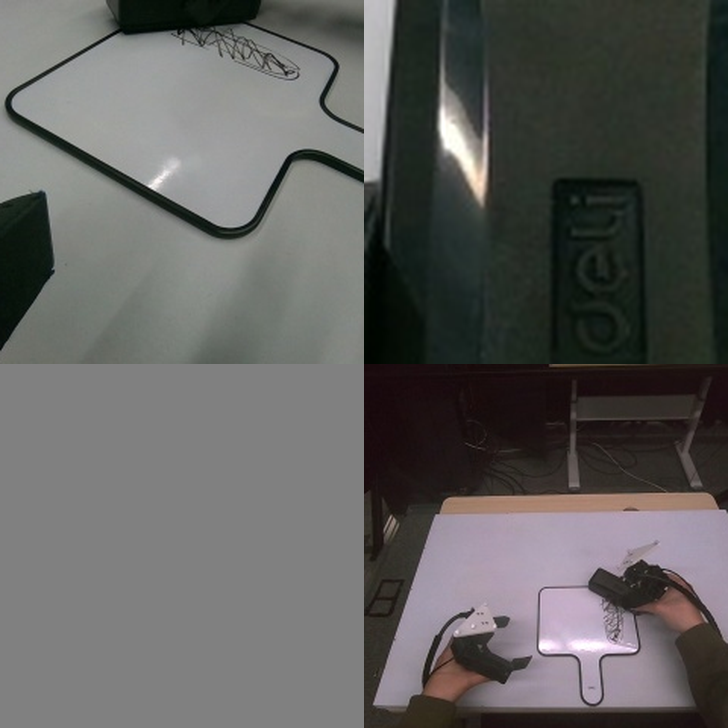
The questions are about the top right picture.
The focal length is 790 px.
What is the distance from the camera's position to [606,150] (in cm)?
7.9

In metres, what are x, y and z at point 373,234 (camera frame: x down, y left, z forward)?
(0.005, 0.018, 0.080)

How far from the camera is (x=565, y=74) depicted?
0.081 m

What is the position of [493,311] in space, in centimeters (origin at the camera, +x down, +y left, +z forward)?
(1.2, 0.5, 7.3)

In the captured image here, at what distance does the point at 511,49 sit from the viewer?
0.082m

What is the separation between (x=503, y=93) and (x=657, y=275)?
0.024m

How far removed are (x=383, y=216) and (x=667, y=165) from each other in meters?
0.028

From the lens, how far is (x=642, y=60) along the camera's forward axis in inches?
3.24

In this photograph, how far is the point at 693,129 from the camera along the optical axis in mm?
80

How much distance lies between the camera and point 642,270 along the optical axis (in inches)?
2.94

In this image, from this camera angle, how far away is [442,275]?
0.244 feet

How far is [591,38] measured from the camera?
8.3 cm

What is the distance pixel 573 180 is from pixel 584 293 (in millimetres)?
11

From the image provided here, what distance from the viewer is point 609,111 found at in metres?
0.080

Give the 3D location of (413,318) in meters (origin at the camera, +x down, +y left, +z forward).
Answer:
(0.013, 0.012, 0.073)
